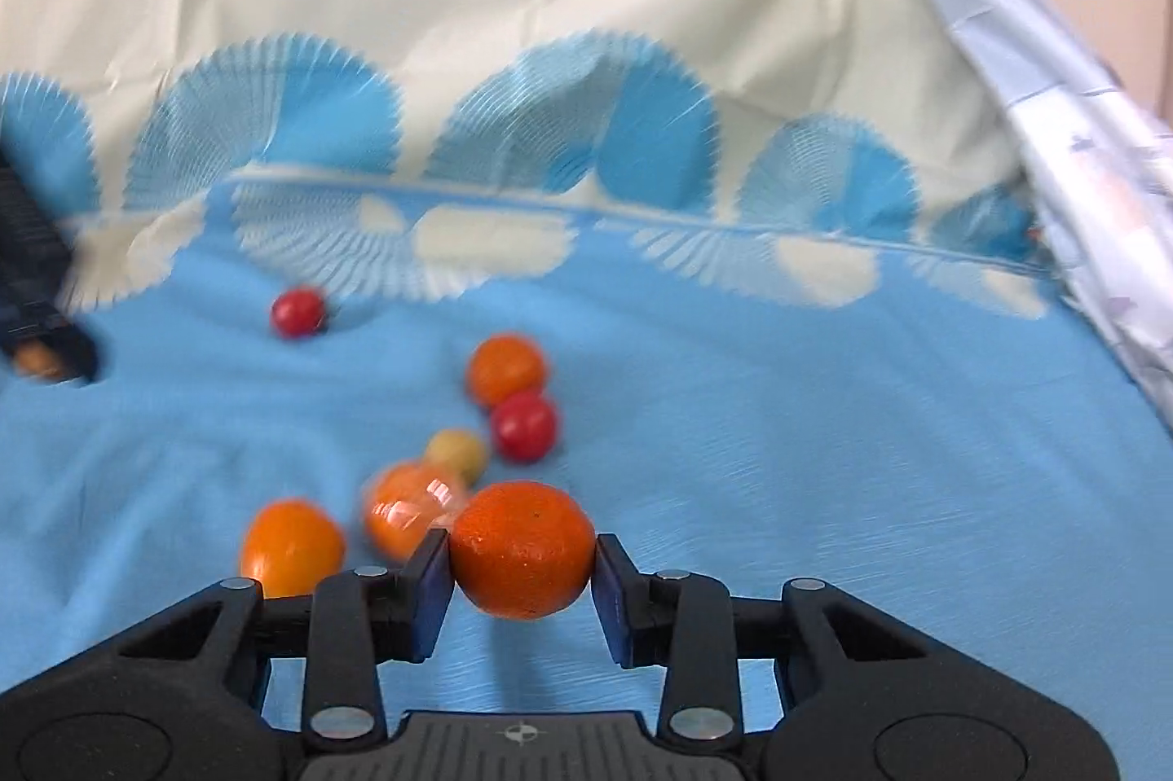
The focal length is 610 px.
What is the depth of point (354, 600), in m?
0.086
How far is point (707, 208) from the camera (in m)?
0.538
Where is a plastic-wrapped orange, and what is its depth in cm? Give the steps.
Location: (409, 498)
Endpoints: (369, 537), (452, 471)
Size in pixels = √((452 − 369)² + (537 − 471)²) = 106 px
True size ≈ 3.7 cm
Distance from the camera = focal length × true size ÷ size in pixels = 610 × 3.7 ÷ 106 = 21.3 cm
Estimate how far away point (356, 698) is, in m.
0.063
